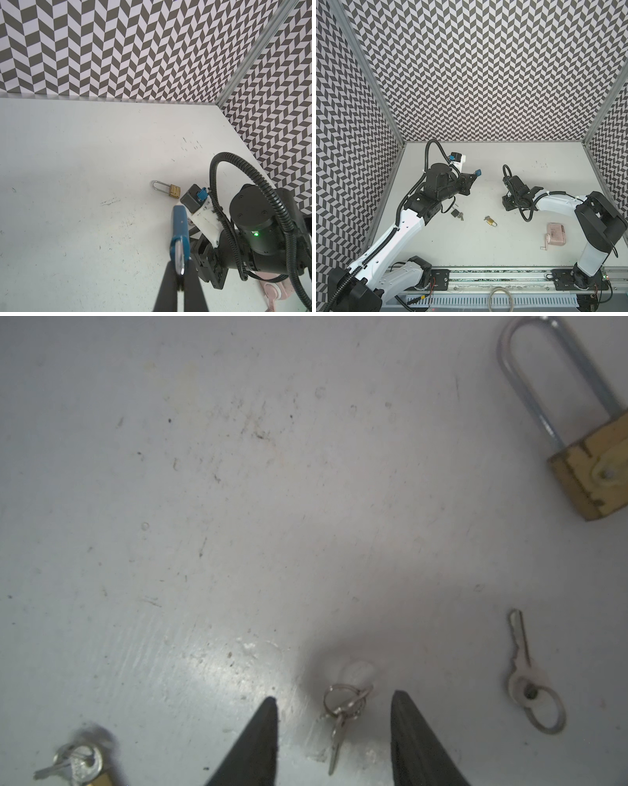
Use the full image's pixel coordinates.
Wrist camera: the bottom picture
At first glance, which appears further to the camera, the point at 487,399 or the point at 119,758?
the point at 119,758

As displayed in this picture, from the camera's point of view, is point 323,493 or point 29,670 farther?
point 29,670

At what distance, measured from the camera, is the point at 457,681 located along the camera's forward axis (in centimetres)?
9.8

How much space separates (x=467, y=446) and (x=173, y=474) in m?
0.128

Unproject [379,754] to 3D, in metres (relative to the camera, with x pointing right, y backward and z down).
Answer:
(0.027, -0.102, 0.079)

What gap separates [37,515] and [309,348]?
5.98 inches

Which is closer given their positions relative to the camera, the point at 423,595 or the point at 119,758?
the point at 423,595

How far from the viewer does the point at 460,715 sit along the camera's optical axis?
97 mm

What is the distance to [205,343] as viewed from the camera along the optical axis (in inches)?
5.00

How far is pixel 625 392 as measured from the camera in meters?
0.093

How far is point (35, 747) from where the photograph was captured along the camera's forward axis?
13.3 centimetres

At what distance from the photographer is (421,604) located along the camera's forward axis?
0.103m

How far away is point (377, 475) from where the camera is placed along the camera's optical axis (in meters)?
0.109

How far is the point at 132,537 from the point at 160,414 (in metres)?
0.056

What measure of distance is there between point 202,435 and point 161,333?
0.050 meters

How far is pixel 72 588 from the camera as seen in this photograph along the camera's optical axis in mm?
134

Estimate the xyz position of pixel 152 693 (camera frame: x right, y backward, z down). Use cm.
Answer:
(-7.5, -12.3, 6.3)
